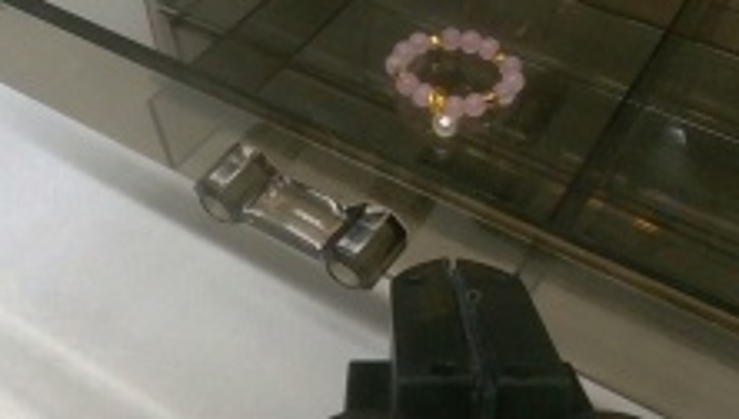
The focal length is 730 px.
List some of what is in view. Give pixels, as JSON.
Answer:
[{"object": "pink bead bracelet", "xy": [457, 74]}, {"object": "drawer handle", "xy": [301, 217]}]

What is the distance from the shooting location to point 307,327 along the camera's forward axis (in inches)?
7.89

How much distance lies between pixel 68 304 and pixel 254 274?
0.175 feet

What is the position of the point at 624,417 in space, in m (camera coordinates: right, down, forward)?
(0.026, 0.021, 0.072)

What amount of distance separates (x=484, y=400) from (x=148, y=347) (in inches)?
5.64

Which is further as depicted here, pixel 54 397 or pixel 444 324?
pixel 54 397

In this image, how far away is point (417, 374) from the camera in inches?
2.98

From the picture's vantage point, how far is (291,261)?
0.708 ft

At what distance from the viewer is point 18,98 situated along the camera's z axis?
0.869 feet

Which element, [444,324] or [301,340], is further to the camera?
[301,340]

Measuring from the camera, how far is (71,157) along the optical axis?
245 mm

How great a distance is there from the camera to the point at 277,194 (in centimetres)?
11.6

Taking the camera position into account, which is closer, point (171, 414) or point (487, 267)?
point (487, 267)

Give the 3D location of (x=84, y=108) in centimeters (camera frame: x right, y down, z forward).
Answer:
(-5.9, -2.1, 15.3)

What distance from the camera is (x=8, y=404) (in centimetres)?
18.4

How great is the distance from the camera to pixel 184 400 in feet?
0.607
